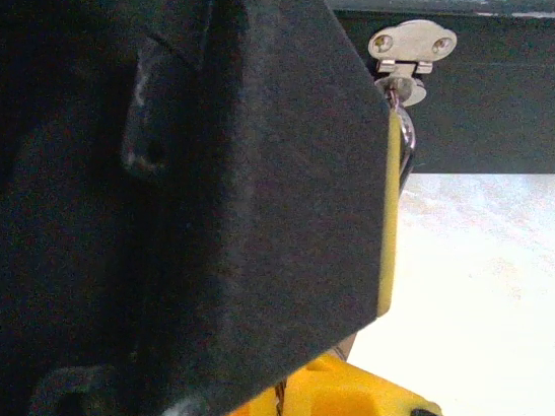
the spot at pixel x=401, y=1 distance from lens (m) = 0.099
depth of the silvery hasp at x=413, y=45 (m) = 0.106
the spot at pixel x=16, y=256 observed depth (m) = 0.031
the spot at pixel x=547, y=176 distance to camera (m) = 0.182
the spot at pixel x=209, y=163 depth from viewpoint (m) = 0.040
true distance the spot at pixel x=453, y=344 to the silvery hasp at x=413, y=45 (m) = 0.108
